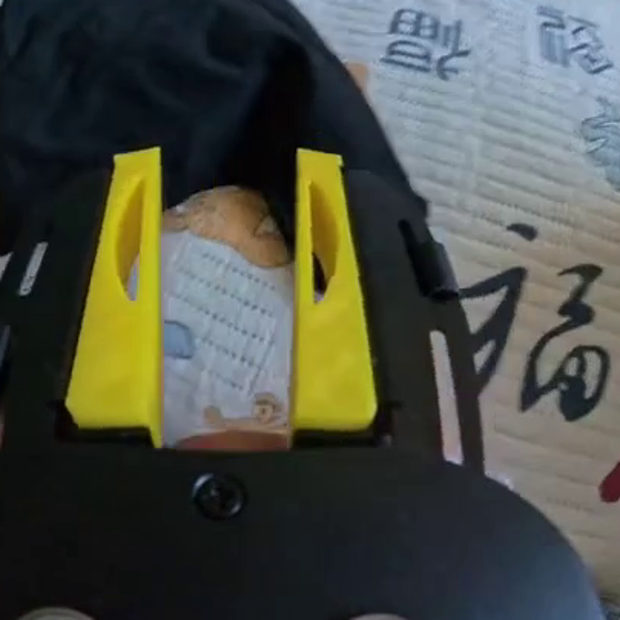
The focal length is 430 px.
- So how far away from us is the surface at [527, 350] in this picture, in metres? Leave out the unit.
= 0.207
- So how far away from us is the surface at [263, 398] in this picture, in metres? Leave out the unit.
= 0.206
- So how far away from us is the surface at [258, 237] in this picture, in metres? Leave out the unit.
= 0.223
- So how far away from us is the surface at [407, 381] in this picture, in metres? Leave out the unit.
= 0.075
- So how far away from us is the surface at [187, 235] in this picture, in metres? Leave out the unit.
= 0.224
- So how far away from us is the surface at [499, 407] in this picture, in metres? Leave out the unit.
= 0.202
